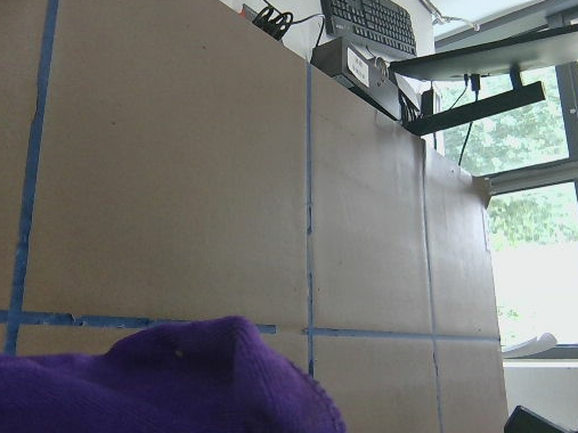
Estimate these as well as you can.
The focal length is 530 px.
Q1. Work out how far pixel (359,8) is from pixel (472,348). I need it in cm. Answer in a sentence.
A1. The actual distance between pixel (359,8) and pixel (472,348) is close to 79.9 cm.

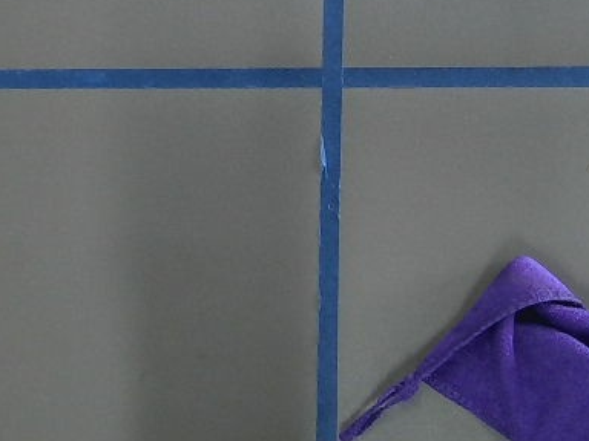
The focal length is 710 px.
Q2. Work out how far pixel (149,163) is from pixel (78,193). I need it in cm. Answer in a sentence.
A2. The actual distance between pixel (149,163) and pixel (78,193) is close to 4.0 cm.

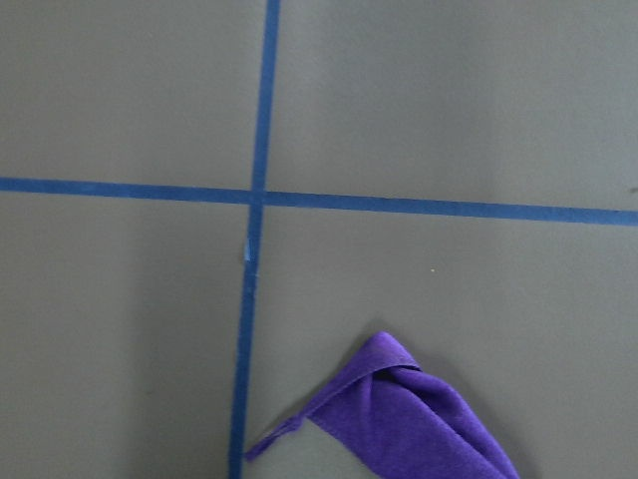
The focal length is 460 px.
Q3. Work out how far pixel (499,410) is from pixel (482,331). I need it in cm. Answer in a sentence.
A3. The actual distance between pixel (499,410) and pixel (482,331) is close to 5.4 cm.

